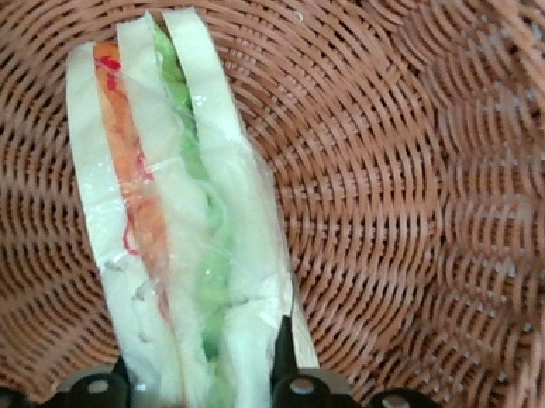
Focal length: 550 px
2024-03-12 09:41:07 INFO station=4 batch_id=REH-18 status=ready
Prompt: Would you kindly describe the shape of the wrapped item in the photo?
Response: It is a long, roughly wedge-like shape with straight layered sides.

Prompt: Where along the depth axis is the surface at x=189, y=383, counting from the camera?
Response: 12.8 cm

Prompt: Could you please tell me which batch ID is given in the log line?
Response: The batch ID in the log line is REH-18.

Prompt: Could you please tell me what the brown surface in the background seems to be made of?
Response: Woven wicker or rattan

Prompt: What's nearer the camera in this picture, the surface at x=527, y=107 or the sandwich at pixel x=169, y=203?
Response: the sandwich at pixel x=169, y=203

Prompt: The surface at x=272, y=384 — depth?
Response: 12.9 cm

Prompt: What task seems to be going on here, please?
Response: Picking up or placing a sandwich

Prompt: Let me know the depth of the surface at x=178, y=89.
Response: 14.0 cm

